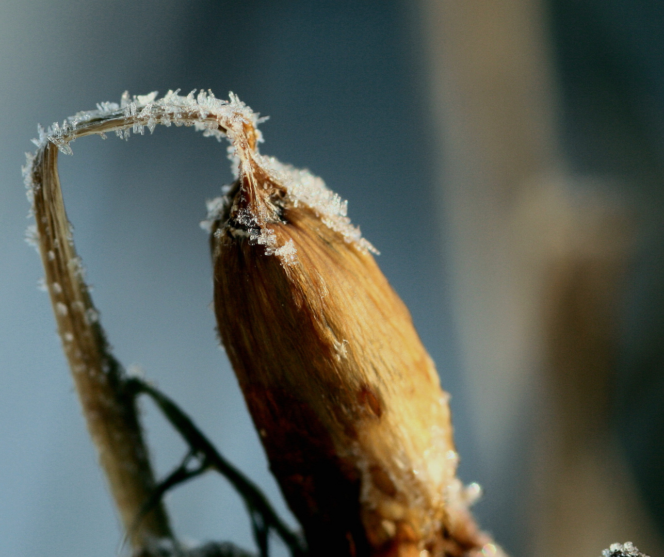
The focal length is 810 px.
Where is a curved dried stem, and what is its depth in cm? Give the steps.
Pixel: (80, 304)
Edges: (126, 95), (133, 546)
Apparent size = √((133 - 126)² + (546 - 95)²) = 451 px
True size ≈ 2.7 cm
Depth = focal length · true size / apparent size = 810 · 2.7 / 451 = 4.8 cm
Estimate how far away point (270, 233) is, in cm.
4.2
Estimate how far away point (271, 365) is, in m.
0.043
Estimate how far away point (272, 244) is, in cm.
4.2
